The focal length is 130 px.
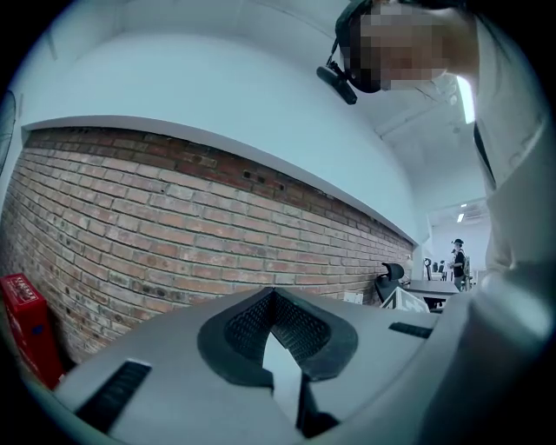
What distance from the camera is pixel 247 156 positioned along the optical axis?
1.886ft

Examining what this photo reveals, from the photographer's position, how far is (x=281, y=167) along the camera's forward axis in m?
0.627

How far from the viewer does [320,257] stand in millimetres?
764

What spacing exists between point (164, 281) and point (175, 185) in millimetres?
407

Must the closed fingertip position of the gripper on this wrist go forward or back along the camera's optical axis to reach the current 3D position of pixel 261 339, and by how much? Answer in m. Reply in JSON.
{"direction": "back", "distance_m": 0.028}

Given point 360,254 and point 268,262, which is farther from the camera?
point 360,254

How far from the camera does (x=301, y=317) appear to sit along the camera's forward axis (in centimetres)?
7.1

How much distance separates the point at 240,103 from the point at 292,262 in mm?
873

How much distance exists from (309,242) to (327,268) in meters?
0.220

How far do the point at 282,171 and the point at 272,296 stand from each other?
653 mm

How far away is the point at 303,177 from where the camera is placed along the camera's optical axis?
0.685 metres

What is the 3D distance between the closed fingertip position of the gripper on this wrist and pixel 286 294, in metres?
0.017

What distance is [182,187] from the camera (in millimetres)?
493

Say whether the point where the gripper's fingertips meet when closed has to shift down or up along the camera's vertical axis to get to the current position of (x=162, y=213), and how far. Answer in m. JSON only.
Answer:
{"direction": "up", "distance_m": 0.090}

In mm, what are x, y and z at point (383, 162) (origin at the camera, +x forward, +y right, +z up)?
(1313, 1347, 766)

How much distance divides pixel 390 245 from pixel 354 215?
887 mm

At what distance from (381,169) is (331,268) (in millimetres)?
1302

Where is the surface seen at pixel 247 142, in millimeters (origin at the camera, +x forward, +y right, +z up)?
(502, -130, 339)

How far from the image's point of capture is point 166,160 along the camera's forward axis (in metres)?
0.467

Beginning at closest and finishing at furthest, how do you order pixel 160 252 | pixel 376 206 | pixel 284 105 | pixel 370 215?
1. pixel 160 252
2. pixel 284 105
3. pixel 376 206
4. pixel 370 215

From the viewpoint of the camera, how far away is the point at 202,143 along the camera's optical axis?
50.3 cm

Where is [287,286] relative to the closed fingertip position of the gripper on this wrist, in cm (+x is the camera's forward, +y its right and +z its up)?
(52.7, 4.1, -28.0)

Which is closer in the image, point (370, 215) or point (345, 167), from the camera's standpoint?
point (345, 167)

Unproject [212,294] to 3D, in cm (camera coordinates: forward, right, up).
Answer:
(47.9, -27.5, -30.5)

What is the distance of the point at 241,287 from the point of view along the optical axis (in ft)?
1.761

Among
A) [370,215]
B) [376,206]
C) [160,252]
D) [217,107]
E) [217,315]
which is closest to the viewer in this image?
[217,315]
